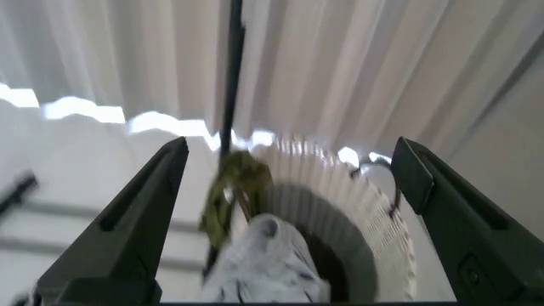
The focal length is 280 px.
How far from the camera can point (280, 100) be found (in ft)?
4.313

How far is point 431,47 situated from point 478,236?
1.205 meters

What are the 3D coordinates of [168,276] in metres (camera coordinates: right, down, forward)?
(-0.318, 0.387, 0.851)

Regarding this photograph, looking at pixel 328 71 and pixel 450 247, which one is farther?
pixel 328 71

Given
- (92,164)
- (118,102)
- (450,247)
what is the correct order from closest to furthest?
(450,247), (92,164), (118,102)

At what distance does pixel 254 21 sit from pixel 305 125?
55.2 centimetres

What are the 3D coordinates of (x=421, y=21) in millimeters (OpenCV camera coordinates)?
(572, -500, 1028)

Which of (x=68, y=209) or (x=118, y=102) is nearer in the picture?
(x=68, y=209)

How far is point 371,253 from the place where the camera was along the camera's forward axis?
656mm

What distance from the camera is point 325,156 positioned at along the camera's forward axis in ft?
2.439

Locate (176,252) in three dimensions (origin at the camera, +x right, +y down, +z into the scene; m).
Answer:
(-0.316, 0.335, 0.917)

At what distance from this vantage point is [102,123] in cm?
131.6

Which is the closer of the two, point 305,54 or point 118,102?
point 305,54

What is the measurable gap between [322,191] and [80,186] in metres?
0.914

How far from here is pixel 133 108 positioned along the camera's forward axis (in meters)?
1.360

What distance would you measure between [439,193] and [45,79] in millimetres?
1675

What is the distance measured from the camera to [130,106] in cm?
135.0

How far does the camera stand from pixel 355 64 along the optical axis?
1.159 meters

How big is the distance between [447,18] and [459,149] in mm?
540

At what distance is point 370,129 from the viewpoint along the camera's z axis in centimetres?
136.1

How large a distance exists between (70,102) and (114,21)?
52.8cm

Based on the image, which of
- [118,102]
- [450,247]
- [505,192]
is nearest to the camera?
[450,247]

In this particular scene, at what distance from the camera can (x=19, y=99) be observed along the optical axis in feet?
4.306
